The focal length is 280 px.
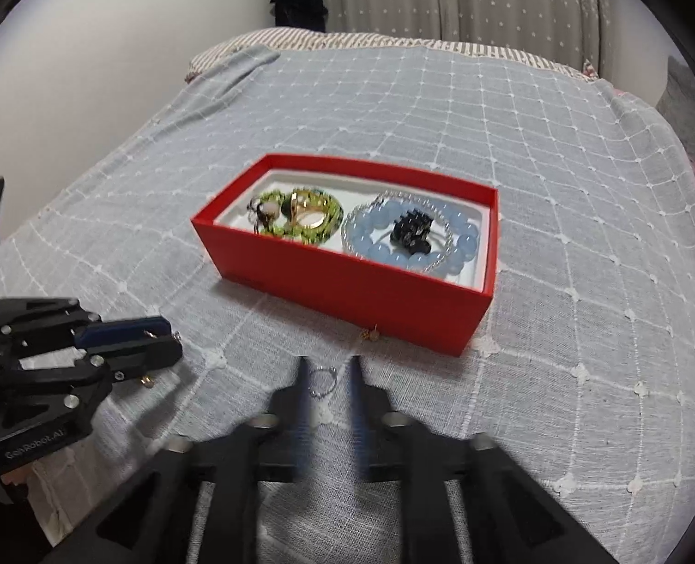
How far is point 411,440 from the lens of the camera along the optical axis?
67mm

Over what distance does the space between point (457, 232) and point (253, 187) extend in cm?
15.1

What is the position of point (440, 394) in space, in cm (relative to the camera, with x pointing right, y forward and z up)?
(4.9, 13.4, -5.8)

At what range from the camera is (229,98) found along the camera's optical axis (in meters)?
0.642

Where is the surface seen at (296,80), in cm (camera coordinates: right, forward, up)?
(-13.9, 67.0, 59.4)

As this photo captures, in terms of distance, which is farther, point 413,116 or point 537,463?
point 413,116

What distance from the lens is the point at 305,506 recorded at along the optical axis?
0.099m

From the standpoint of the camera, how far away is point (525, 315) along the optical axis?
160mm

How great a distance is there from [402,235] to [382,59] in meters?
0.776

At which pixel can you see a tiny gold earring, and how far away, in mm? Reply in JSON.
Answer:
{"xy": [369, 334], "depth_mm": 162}

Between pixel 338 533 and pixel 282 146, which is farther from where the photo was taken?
pixel 282 146

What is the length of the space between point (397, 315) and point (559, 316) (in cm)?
12.4

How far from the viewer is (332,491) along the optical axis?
0.340 ft

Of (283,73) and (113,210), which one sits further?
(283,73)

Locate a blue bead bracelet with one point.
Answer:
(466, 244)

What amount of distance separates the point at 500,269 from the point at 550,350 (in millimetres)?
71

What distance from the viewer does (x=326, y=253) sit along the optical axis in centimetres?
13.0

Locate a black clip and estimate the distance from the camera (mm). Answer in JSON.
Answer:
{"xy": [411, 230], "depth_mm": 152}

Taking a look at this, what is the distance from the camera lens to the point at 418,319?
138 millimetres

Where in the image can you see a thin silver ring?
(323, 381)

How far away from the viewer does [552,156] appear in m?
0.347

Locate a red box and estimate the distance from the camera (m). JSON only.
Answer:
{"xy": [353, 285], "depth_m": 0.140}
